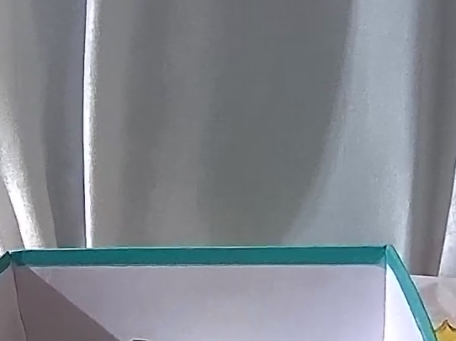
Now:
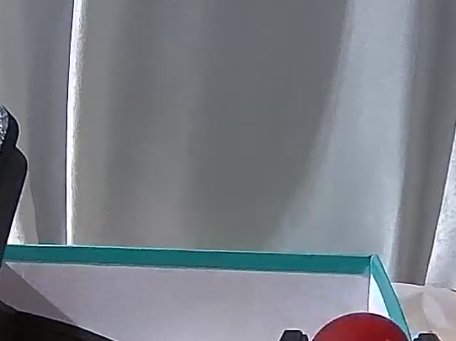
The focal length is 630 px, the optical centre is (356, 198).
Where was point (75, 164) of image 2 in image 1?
[92, 170]
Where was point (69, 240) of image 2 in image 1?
[88, 246]
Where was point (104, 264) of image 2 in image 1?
[125, 264]
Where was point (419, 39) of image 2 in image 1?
[422, 35]
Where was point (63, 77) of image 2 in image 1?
[77, 87]
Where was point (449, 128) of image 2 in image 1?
[455, 122]
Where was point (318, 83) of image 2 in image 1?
[326, 83]
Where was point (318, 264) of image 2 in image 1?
[335, 255]
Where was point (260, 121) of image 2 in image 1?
[271, 122]
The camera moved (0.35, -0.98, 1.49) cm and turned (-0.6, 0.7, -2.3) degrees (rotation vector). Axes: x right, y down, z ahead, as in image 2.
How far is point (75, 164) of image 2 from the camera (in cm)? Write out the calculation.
In image 1: (92, 170)
Lens distortion: too large to triangulate
Estimated depth ≈ 50.3 cm
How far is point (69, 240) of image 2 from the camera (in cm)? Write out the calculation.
In image 1: (88, 246)
Lens distortion: too large to triangulate
Estimated depth ≈ 53.2 cm
